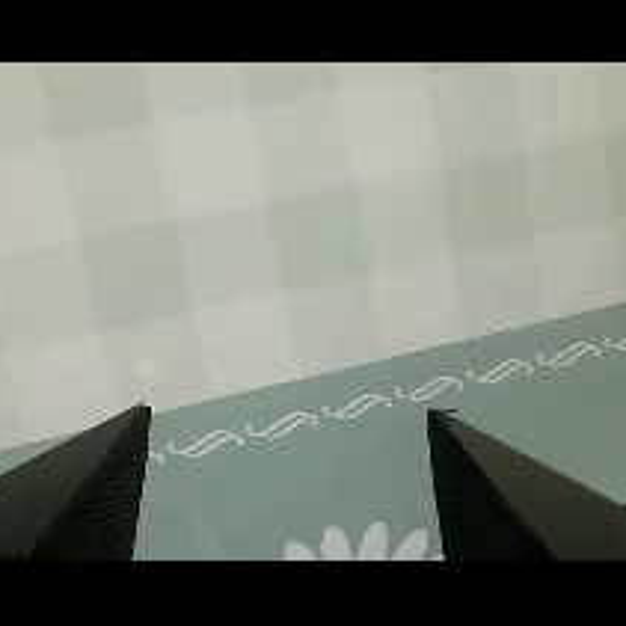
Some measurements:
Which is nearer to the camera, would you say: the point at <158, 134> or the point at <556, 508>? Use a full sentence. Of the point at <158, 134> and the point at <556, 508>, the one in front from the camera's view is the point at <556, 508>.
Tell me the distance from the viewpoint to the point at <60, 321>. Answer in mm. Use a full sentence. Seen from the camera, the point at <60, 321> lies at a depth of 281 mm.
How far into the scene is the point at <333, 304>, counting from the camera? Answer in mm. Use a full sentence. Looking through the camera, the point at <333, 304> is about 303 mm away.
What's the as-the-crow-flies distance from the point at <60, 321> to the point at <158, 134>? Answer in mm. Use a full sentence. Measured in 3D, the distance from the point at <60, 321> to the point at <158, 134> is 83 mm.
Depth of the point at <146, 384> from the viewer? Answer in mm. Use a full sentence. Along the camera's viewing axis, the point at <146, 384> is 292 mm out.
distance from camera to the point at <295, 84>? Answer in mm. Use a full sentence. The camera's distance to the point at <295, 84> comes out to 286 mm.
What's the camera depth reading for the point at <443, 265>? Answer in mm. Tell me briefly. The point at <443, 265> is at a depth of 311 mm.
